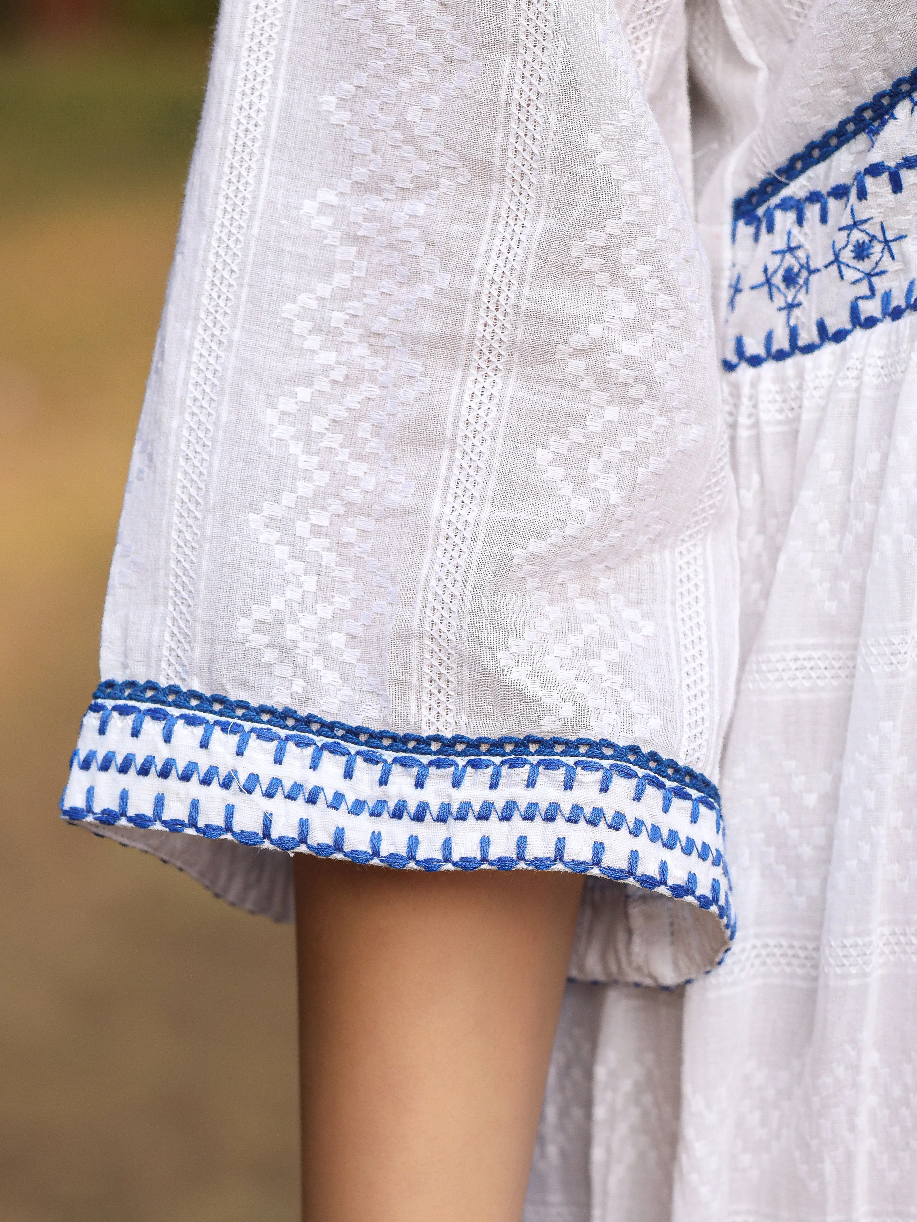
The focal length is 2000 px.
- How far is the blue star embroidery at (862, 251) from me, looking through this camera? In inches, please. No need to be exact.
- 23 inches.
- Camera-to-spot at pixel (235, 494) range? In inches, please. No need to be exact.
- 21 inches.
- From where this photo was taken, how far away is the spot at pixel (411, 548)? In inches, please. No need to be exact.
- 21 inches.
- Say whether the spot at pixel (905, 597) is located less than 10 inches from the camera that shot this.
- Nope.
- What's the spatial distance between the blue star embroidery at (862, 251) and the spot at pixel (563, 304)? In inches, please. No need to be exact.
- 4 inches.
